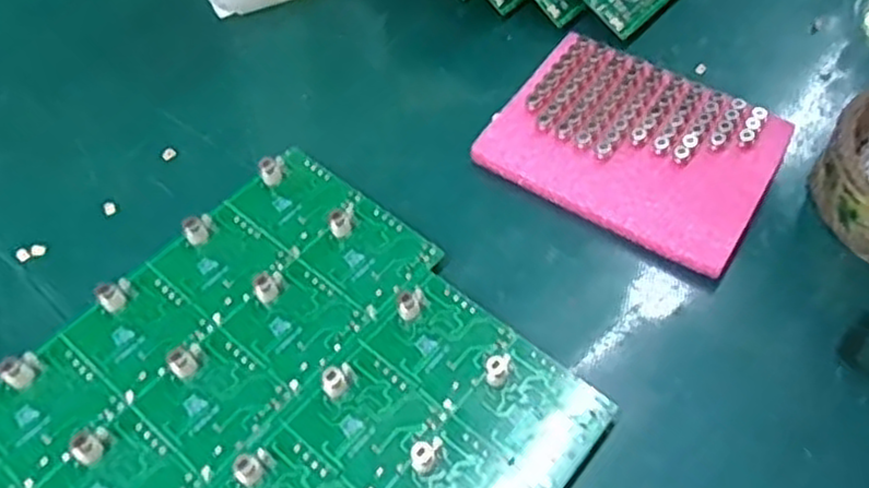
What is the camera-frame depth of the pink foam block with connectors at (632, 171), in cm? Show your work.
Edge pixels: (518, 91), (757, 210)
Physical span across the line of sight ≈ 14.5 cm
Span in the image = sqrt((757 - 518)^2 + (210 - 91)^2) = 267 px
Focal length ≈ 760 px
Distance = focal length * physical span / span in the image = 760 * 14.5 / 267 = 41.3 cm
